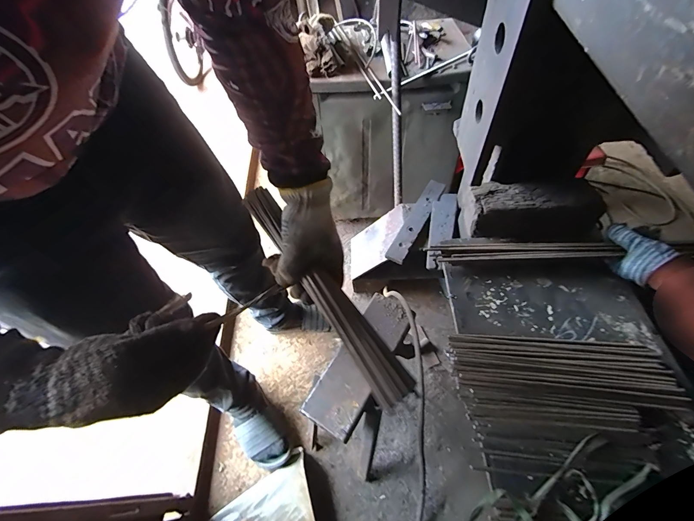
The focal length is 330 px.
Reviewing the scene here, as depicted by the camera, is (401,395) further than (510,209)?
No

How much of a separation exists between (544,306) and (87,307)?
0.697 metres

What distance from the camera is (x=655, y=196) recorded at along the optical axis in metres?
1.177

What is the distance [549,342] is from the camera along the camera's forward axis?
522mm

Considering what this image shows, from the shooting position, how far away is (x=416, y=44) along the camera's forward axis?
82.8 centimetres

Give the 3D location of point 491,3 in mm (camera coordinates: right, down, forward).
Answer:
(176, -312, 396)

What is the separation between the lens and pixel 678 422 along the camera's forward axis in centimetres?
45.6

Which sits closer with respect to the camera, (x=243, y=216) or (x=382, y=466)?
(x=243, y=216)

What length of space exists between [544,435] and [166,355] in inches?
19.17

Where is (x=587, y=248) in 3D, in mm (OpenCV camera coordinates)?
(441, -23, 590)

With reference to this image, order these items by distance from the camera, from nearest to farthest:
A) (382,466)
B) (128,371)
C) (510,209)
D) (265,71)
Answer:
(128,371)
(265,71)
(510,209)
(382,466)

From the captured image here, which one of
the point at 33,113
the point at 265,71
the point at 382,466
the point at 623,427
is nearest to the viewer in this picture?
the point at 33,113

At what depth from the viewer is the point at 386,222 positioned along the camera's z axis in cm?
91.5

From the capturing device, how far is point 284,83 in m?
0.334

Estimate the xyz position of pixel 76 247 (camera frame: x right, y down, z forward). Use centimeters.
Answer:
(-36.7, -1.7, 45.0)

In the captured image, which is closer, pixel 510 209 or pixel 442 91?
pixel 510 209

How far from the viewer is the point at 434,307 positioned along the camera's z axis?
39.41 inches

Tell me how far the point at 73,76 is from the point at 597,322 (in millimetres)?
715

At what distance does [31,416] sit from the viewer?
9.90 inches

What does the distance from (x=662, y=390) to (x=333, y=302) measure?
501mm

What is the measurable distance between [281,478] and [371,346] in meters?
0.625

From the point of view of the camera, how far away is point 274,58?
12.68 inches

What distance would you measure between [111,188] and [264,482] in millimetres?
710
